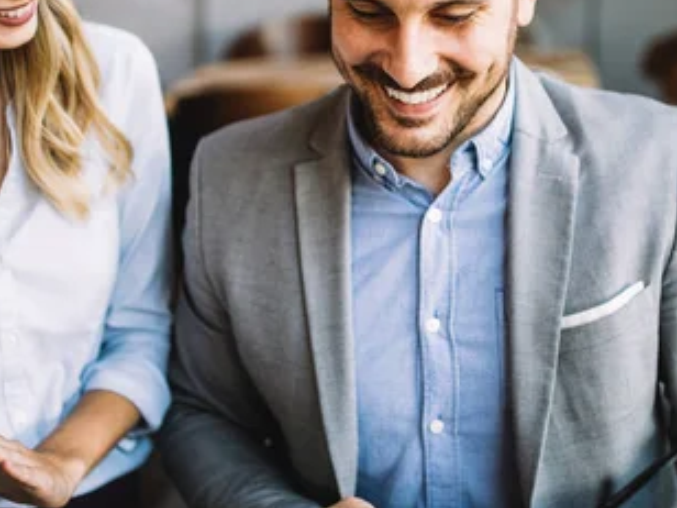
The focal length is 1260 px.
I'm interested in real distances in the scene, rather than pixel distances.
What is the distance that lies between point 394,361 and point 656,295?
312mm

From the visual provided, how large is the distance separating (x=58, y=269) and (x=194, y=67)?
13.0 feet

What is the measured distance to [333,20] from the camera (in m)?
1.40

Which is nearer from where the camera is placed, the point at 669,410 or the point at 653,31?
the point at 669,410

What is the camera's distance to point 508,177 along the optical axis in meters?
1.50

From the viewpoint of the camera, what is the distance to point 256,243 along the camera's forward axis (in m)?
1.53

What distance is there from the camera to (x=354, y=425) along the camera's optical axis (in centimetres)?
146

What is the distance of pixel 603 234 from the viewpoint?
1.44 meters

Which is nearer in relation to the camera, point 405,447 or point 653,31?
point 405,447

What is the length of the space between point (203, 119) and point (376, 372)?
3.60 ft

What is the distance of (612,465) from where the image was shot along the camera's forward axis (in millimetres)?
1460

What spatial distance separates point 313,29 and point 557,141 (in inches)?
145

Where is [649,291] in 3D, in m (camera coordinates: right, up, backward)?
(0.35, -0.04, -1.44)

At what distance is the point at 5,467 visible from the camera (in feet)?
4.28

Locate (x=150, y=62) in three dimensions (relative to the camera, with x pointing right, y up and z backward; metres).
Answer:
(-0.25, 0.26, -1.68)

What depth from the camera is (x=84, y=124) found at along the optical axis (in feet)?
5.20

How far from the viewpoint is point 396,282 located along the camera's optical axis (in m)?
1.51

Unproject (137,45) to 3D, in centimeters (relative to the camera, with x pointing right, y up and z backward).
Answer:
(-27, 28, -168)

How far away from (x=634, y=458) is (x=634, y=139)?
0.37m

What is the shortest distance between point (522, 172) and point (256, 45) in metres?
3.76

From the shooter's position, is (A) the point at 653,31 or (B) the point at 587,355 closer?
(B) the point at 587,355
